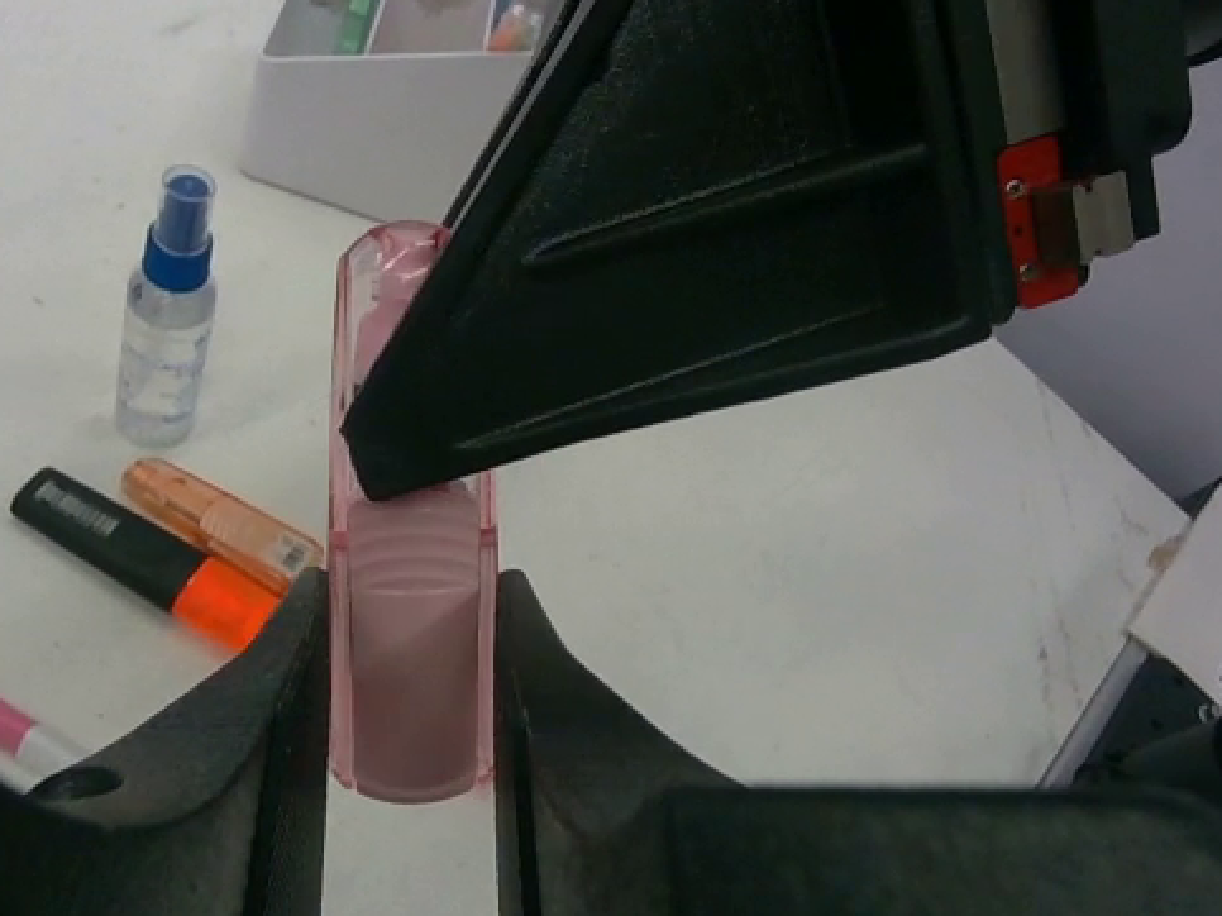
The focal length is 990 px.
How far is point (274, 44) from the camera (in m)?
0.474
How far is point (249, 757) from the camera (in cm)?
8.1
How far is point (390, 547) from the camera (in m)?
0.136
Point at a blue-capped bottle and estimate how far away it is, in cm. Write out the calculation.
Pixel: (165, 299)
Edges: (128, 303), (214, 311)
Apparent size = √((214 − 128)² + (311 − 303)²) = 86 px
Real size ≈ 3.0 cm
Distance = focal length × real size ÷ apparent size = 990 × 3.0 ÷ 86 = 34.5 cm
